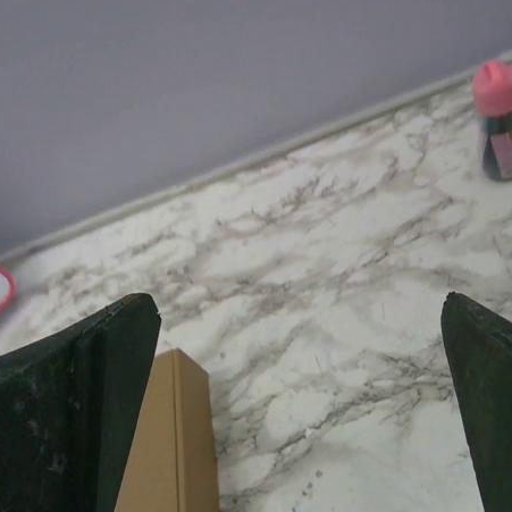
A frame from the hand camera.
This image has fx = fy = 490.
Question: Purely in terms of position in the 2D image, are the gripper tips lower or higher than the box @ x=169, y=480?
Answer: higher

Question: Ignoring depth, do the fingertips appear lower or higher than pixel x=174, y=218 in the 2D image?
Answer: lower

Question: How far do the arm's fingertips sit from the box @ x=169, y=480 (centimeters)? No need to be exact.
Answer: 31

